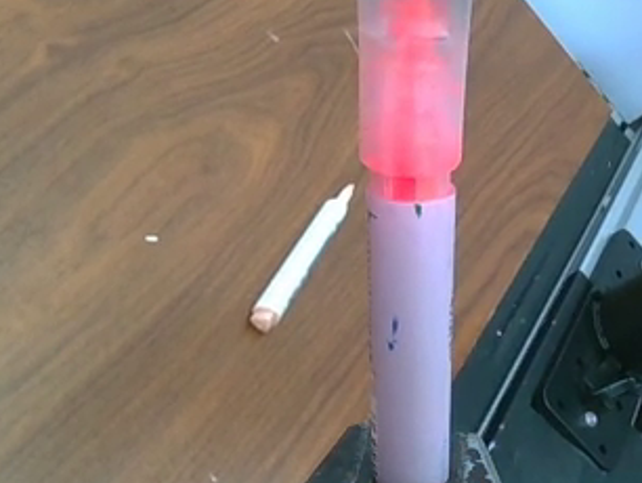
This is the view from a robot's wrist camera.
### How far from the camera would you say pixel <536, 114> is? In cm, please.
62.0

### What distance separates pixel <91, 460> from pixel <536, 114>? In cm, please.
42.8

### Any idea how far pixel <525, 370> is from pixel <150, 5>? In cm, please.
28.9

